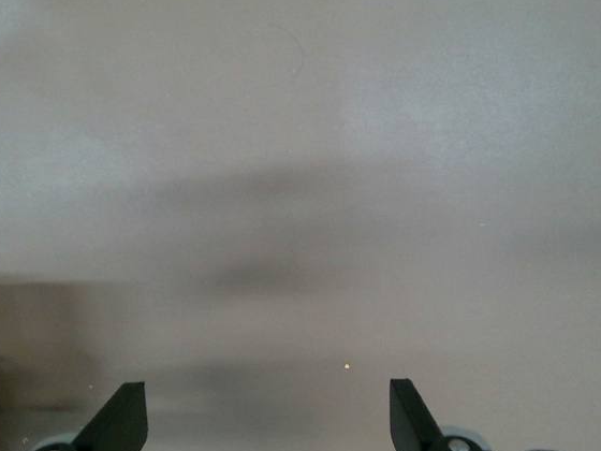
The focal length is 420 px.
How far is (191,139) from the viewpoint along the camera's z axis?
0.413 meters

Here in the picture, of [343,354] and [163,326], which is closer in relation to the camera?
[343,354]

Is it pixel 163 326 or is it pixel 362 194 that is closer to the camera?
pixel 362 194

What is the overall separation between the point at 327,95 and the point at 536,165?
0.640 ft

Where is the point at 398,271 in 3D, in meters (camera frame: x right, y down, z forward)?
(0.095, 0.044, 0.403)

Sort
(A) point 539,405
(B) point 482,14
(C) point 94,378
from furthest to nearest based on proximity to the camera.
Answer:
(C) point 94,378
(A) point 539,405
(B) point 482,14

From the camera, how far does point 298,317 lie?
16.83 inches

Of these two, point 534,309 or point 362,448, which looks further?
point 362,448

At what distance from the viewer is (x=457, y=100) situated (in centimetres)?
36.8

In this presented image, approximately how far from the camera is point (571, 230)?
1.217 feet

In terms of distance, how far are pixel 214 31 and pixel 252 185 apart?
147 mm

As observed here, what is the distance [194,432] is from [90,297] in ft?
0.644

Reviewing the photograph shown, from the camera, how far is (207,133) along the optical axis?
41.0cm

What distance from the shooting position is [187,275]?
17.31 inches

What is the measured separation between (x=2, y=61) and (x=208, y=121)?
234 millimetres

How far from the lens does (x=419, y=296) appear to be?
0.404 metres

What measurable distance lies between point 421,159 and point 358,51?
0.112m

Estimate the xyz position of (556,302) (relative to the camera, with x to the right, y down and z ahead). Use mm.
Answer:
(238, 71, 383)

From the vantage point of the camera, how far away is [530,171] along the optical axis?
368 millimetres

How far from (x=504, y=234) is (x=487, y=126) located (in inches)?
3.91

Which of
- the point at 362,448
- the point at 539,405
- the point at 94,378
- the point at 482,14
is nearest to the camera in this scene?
the point at 482,14

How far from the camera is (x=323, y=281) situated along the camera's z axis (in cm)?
41.6

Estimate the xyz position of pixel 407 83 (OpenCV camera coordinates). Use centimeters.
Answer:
(9.5, -12.6, 37.2)
